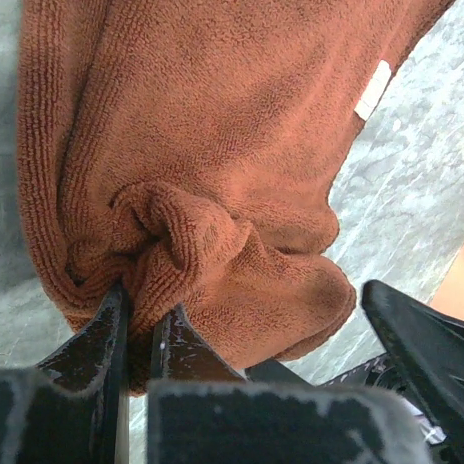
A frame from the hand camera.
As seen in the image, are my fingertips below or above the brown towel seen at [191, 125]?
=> In the image, the fingertips are below the brown towel seen at [191, 125].
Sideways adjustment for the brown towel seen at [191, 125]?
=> About 14 mm right, I think.
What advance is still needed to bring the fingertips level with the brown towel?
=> Looks like 42 mm.
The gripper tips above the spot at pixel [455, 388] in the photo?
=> Yes.
